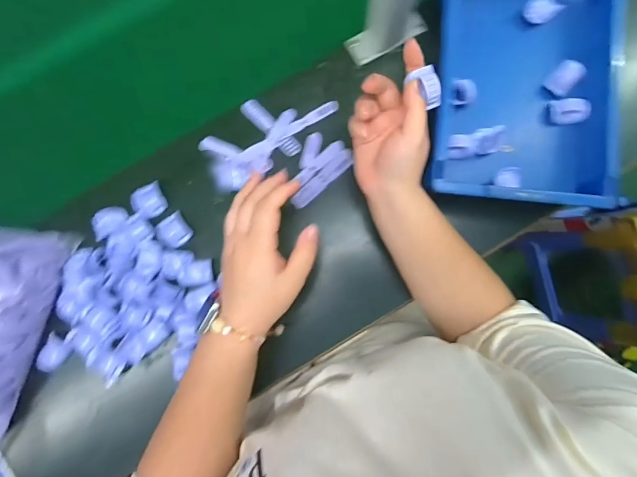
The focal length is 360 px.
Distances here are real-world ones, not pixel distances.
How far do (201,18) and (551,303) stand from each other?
1140mm

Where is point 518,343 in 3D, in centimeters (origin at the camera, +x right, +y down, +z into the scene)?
(19.6, 10.3, 33.9)

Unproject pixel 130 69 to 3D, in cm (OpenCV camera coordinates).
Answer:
(-33.9, -30.8, 68.2)

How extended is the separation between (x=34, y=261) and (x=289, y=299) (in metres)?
0.334

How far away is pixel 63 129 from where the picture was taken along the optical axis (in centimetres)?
60.4

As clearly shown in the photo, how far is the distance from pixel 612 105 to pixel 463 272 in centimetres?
25.8

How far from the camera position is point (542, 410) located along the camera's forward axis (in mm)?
241

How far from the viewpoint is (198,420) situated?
35.1 cm

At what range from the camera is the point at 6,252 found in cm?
45.1

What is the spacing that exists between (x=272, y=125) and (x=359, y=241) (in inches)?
7.92

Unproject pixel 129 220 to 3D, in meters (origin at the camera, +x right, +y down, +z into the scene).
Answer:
(-0.237, -0.023, 0.473)

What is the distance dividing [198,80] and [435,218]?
24.37 inches

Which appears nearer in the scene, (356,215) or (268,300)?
(268,300)

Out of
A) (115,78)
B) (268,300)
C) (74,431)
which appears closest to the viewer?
(268,300)

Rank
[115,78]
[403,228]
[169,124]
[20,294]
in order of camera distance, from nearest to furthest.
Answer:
[403,228], [20,294], [115,78], [169,124]

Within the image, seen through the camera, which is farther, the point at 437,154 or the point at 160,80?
the point at 160,80

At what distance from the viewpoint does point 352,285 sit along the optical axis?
527 millimetres

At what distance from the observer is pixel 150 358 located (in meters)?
0.466

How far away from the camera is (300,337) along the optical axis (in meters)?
0.511

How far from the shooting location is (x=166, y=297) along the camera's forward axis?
463mm

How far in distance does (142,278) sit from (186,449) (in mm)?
210

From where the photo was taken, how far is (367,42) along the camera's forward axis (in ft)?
1.528
